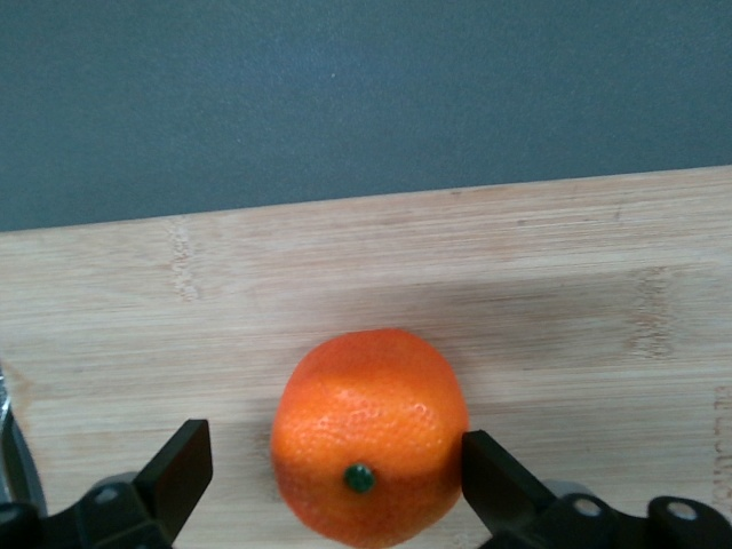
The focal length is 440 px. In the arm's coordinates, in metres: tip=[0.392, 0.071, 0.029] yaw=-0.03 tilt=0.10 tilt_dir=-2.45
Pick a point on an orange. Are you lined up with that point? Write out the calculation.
Orange: at (368, 432)
Where the gripper would land: (341, 447)
Error right in the image ~ 0.013 m
Error up in the image ~ 0.023 m
Image right, in the arm's axes = (cos(yaw), sin(yaw)) = (cos(-0.03), sin(-0.03)) = (1.000, -0.030)
Image up, in the arm's axes = (-sin(yaw), cos(yaw)) = (0.030, 1.000)
Move = error right * image right + error up * image up = 0.013 * (1.000, -0.030) + 0.023 * (0.030, 1.000) = (0.014, 0.023) m
New position = tip + move = (0.392, 0.071) + (0.014, 0.023) = (0.406, 0.094) m
Distance to move = sqrt(0.014**2 + 0.023**2) = 0.027 m
Lined up (within 0.02 m)? 0.027 >= 0.02, so no
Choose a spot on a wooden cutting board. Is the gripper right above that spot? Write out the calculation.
Wooden cutting board: at (458, 275)
Where the gripper would land: (341, 447)
Error right in the image ~ 0.044 m
Error up in the image ~ 0.061 m
Image right, in the arm's axes = (cos(yaw), sin(yaw)) = (cos(-0.03), sin(-0.03)) = (1.000, -0.030)
Image up, in the arm's axes = (-sin(yaw), cos(yaw)) = (0.030, 1.000)
Move = error right * image right + error up * image up = 0.044 * (1.000, -0.030) + 0.061 * (0.030, 1.000) = (0.046, 0.060) m
New position = tip + move = (0.392, 0.071) + (0.046, 0.060) = (0.438, 0.131) m
Distance to move = sqrt(0.046**2 + 0.060**2) = 0.076 m
Lined up (within 0.02 m)? 0.076 >= 0.02, so no
